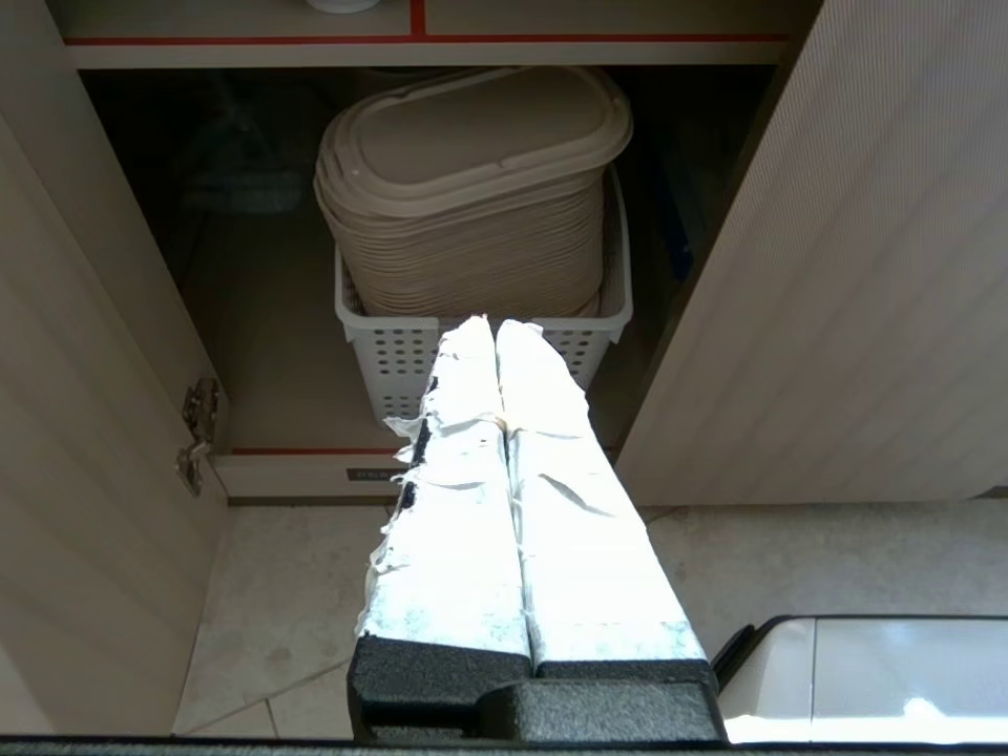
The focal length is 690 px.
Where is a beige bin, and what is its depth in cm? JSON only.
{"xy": [465, 155], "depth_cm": 51.0}
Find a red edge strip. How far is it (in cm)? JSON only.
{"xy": [363, 38], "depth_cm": 43.2}
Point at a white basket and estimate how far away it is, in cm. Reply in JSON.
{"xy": [396, 342], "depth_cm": 61.4}
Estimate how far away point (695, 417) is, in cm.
58.9
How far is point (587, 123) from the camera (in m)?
0.514
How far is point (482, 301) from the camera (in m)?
0.608
